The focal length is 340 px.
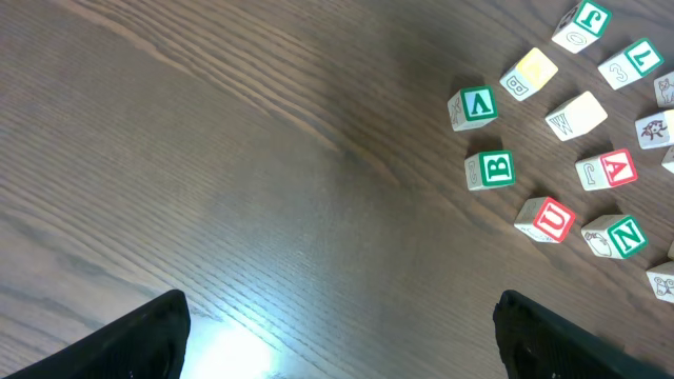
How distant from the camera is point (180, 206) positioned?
30.7 centimetres

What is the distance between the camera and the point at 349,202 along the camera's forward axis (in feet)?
1.04

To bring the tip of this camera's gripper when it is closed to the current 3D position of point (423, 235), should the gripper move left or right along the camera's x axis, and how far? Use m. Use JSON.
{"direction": "right", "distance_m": 0.079}

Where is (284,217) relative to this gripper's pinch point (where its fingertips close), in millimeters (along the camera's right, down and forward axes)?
(-48, -9, 216)

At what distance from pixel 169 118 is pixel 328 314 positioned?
230 millimetres

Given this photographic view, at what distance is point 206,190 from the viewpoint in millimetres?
310

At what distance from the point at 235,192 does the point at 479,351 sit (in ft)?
0.87

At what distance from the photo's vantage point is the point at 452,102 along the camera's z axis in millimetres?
320

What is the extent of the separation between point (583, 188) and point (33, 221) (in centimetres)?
50.9

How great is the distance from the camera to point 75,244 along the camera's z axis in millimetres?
298

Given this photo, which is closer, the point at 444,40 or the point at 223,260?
the point at 223,260

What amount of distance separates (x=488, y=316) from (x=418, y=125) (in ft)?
0.62

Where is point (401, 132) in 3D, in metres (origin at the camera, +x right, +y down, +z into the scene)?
(0.059, -0.055, 0.326)

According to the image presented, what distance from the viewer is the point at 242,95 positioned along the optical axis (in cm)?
32.1

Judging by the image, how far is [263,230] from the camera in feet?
1.01

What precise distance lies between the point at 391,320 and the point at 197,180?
21.6 cm

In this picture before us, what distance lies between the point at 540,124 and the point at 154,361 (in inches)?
14.41

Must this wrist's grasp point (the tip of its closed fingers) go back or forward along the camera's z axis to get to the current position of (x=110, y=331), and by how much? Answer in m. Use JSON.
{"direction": "back", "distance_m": 0.026}

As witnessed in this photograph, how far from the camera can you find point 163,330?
0.08m

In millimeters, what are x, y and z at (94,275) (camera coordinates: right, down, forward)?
(-215, 75, 296)

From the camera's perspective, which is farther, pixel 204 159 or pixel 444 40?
pixel 444 40

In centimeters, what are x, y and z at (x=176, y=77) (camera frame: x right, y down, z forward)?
(-15.3, -10.6, 31.9)

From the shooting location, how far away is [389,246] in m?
0.31

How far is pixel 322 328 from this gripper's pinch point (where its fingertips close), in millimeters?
226
